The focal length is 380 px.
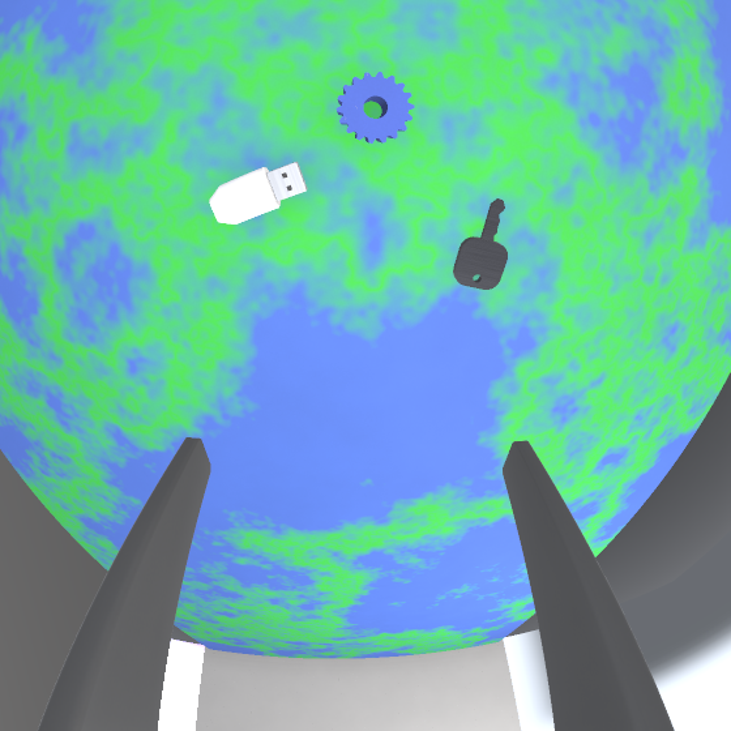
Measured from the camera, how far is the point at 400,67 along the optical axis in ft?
0.352

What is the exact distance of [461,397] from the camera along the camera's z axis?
0.655 feet

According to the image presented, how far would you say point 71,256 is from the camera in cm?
13.9

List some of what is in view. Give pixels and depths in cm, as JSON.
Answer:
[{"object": "gear", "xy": [375, 90], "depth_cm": 9.6}, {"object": "plug", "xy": [256, 193], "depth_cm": 12.5}, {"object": "key", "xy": [482, 253], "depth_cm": 15.0}]

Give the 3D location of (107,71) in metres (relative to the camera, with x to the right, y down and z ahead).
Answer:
(-0.105, -0.120, 0.093)

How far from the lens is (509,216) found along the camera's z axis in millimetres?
143

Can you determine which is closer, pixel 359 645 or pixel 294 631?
pixel 294 631

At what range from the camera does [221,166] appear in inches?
4.95

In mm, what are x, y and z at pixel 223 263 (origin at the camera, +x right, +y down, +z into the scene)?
(-61, -44, 150)

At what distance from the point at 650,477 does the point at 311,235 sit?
35.8cm

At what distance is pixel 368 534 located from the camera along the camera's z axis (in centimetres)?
28.1

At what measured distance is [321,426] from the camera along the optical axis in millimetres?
207

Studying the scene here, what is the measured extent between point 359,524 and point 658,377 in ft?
0.797

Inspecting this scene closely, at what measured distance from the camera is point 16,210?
0.391 feet

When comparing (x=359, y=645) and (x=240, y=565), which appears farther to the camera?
(x=359, y=645)

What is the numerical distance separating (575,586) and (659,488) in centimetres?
239.2

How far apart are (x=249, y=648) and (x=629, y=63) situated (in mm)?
893
